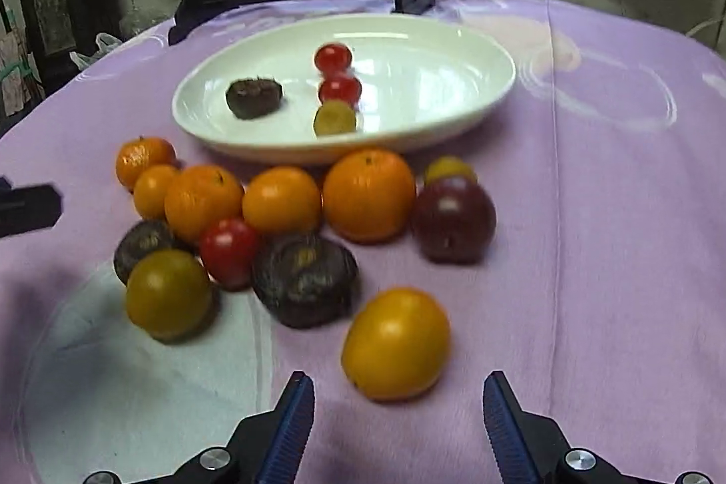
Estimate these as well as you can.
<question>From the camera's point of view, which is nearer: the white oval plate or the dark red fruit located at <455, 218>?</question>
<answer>dark red fruit</answer>
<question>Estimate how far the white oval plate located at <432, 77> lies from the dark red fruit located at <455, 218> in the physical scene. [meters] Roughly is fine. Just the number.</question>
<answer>0.19</answer>
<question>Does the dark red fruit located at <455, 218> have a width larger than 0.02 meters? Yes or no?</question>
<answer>Yes.</answer>
